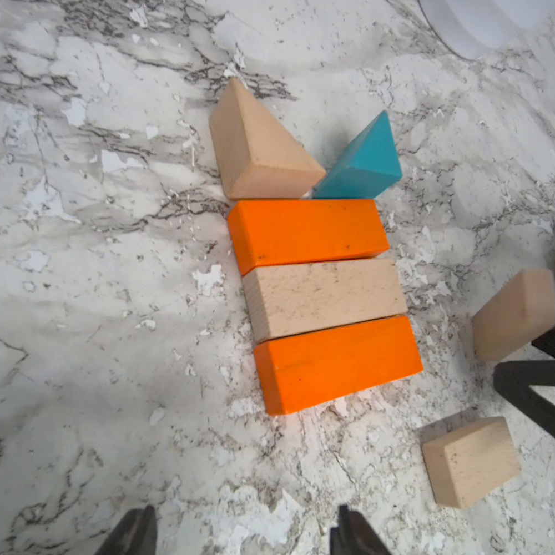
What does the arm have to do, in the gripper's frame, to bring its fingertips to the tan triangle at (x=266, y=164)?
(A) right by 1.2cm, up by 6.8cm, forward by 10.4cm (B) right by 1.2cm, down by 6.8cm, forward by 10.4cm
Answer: A
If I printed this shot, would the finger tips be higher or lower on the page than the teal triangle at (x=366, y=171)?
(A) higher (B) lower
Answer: B
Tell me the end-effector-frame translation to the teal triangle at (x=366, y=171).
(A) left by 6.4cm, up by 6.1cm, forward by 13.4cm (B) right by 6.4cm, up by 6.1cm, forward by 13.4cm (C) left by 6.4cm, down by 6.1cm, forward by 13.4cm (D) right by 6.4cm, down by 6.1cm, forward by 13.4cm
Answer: B
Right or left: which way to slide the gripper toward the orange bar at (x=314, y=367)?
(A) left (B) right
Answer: B
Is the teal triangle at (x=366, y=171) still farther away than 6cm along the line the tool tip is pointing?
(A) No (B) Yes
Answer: B
